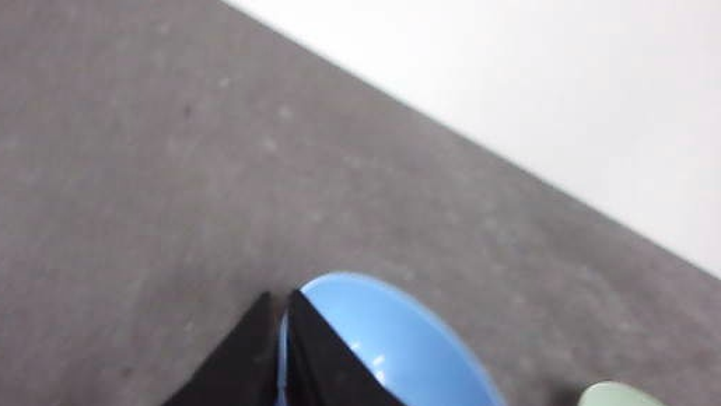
Prompt: Does aligning the hand with the blue bowl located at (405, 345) involve moving right? Return a boolean.
Response: True

Prompt: Estimate the camera's range to the blue bowl. Use mm. Just the number.
Response: 365

